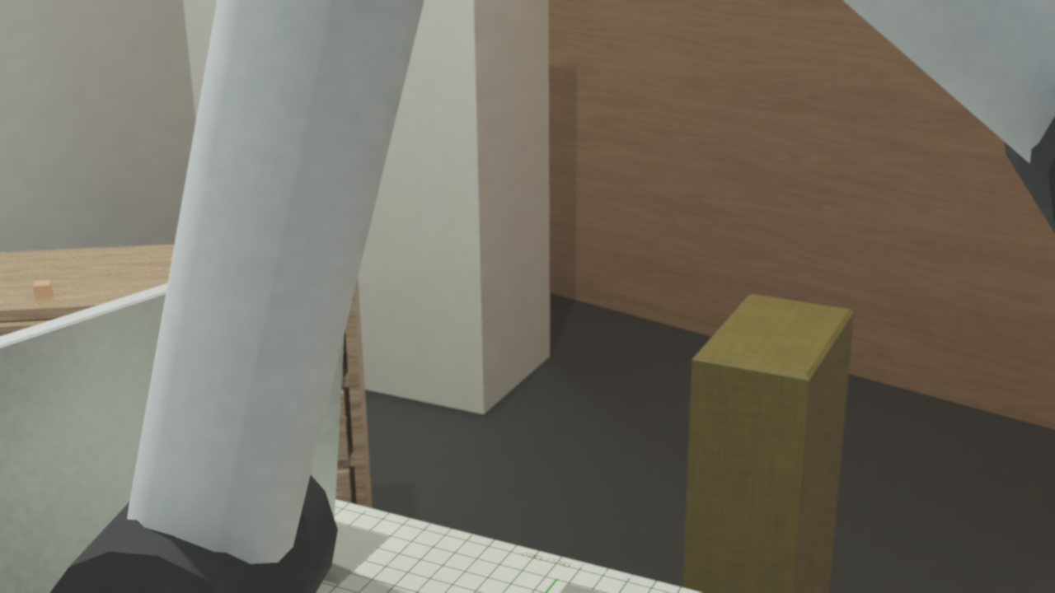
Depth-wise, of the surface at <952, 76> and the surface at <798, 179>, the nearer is the surface at <952, 76>.
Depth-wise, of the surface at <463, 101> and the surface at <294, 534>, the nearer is the surface at <294, 534>.
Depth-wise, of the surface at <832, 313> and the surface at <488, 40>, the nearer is the surface at <832, 313>.
